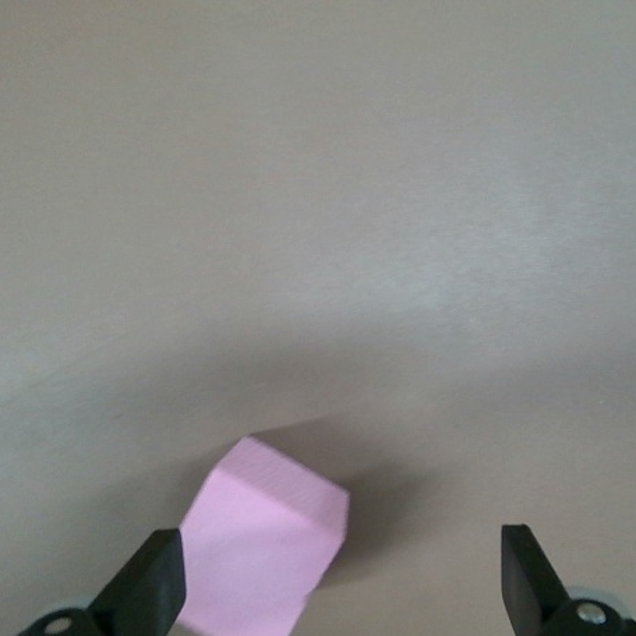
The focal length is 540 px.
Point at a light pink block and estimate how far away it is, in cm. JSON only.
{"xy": [262, 526], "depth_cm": 21.7}
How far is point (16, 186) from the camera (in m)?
0.264
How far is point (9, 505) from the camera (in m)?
0.270
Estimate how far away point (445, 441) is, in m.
0.276
